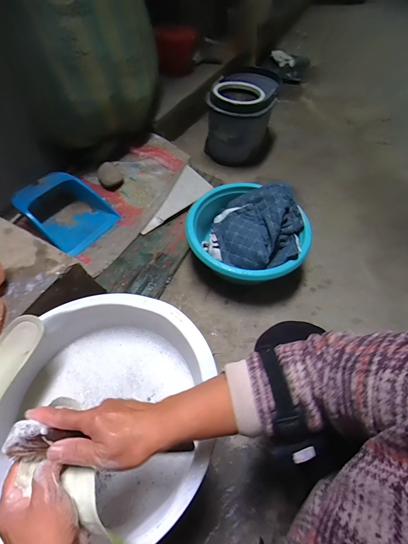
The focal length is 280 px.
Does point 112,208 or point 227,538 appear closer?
point 227,538

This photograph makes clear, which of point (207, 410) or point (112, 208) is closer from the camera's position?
point (207, 410)

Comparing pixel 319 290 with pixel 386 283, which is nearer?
pixel 319 290

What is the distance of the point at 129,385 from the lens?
0.537 metres

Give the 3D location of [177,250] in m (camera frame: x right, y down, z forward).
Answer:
(-0.094, -0.077, 1.006)

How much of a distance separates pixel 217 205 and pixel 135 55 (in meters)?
0.649

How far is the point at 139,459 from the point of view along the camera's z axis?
0.978 ft

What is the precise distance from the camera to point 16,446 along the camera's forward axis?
292mm

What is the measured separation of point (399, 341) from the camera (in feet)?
0.813

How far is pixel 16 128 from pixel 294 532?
3.648 feet

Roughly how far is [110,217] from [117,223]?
3.2 cm

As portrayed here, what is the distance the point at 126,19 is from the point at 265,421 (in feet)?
4.193

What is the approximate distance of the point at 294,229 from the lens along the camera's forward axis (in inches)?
36.18

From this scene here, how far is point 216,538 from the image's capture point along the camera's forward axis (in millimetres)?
621

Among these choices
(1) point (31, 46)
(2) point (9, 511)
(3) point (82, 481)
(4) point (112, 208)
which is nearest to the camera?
(2) point (9, 511)

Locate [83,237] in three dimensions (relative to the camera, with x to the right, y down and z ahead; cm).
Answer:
(-42.3, -12.0, 97.7)

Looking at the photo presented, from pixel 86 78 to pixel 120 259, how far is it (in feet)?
2.028

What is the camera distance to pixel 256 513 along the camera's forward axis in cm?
63.9

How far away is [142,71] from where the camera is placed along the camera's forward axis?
1091 mm

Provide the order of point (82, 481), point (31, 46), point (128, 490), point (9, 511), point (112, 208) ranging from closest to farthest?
point (9, 511) → point (82, 481) → point (128, 490) → point (31, 46) → point (112, 208)

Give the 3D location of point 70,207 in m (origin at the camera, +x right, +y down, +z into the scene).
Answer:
(-0.482, -0.232, 1.010)

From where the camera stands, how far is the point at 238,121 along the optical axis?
114.9cm

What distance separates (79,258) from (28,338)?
48.5 centimetres
